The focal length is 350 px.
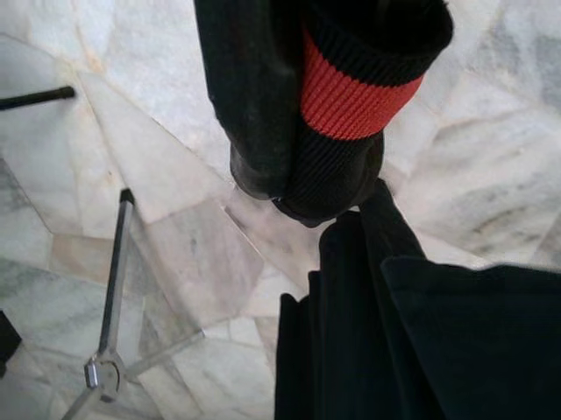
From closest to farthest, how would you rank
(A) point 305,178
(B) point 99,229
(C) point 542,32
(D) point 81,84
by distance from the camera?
(A) point 305,178, (C) point 542,32, (D) point 81,84, (B) point 99,229

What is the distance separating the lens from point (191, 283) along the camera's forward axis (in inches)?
33.11

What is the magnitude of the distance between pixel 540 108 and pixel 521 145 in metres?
0.068

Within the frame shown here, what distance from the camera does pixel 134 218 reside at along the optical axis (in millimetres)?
783

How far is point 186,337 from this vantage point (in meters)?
0.907

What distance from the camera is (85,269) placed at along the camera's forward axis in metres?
0.856

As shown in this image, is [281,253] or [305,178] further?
[281,253]

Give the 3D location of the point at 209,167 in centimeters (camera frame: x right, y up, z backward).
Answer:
(-14.3, 10.3, -71.6)

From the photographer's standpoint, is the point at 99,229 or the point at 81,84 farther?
the point at 99,229

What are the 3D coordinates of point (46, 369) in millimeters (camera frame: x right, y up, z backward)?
(-673, -440, -1010)

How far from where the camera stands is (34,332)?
0.951 metres

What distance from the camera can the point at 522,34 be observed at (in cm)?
57.4

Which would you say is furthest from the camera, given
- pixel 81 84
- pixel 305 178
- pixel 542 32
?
pixel 81 84

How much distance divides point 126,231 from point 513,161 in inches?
30.57

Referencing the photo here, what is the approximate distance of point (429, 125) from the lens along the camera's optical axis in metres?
0.643

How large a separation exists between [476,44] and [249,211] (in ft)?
1.685

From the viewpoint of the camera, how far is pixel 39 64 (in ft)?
2.187

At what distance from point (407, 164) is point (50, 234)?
2.676 feet

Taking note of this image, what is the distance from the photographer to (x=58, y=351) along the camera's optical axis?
976mm

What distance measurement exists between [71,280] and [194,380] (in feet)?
1.393

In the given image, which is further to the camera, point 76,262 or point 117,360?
point 76,262

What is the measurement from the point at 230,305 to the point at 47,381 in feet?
2.113

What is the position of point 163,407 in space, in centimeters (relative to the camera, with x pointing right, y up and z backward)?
(-34.5, -56.5, -103.9)
